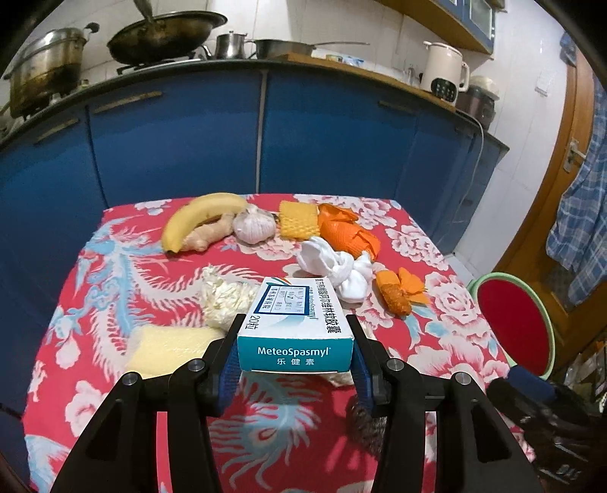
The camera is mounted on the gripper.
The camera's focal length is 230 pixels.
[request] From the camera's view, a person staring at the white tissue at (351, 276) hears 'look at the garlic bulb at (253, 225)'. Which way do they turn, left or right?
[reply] Left
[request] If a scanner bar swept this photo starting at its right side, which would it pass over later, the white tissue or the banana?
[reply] The banana
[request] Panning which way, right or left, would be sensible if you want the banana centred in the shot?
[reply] Left
